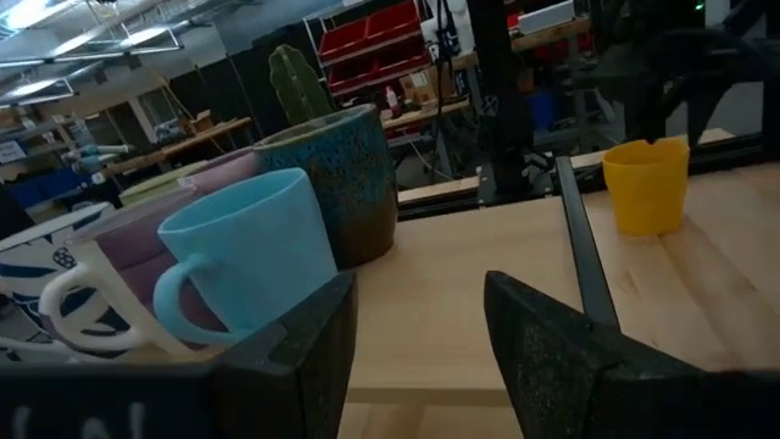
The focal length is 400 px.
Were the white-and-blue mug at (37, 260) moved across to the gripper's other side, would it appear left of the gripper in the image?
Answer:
no
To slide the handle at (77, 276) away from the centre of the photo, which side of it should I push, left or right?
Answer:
right
